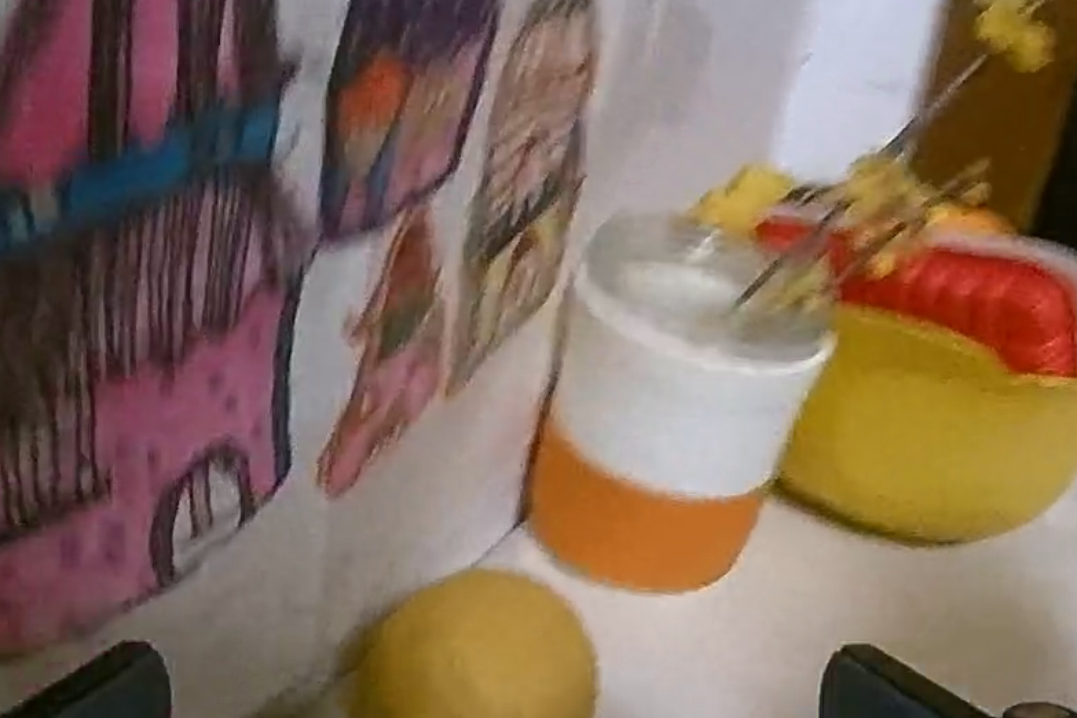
(1) If a line-scan sensor read this frame column by column starting from the right edge, which would it capture first, the yellow fruit located at <473, 689> or the white-and-orange cup?
[a] the yellow fruit [b] the white-and-orange cup
Solution: b
(2) Scanning the image like a line of Arabic text, which would you come to first, the yellow fruit located at <473, 689> or the white-and-orange cup?
[a] the yellow fruit [b] the white-and-orange cup
Solution: b
(3) If the robot must leave behind whichever item appears nearer the top of the photo, which of the white-and-orange cup or the yellow fruit located at <473, 689> does it take?
[a] the white-and-orange cup [b] the yellow fruit
Solution: b
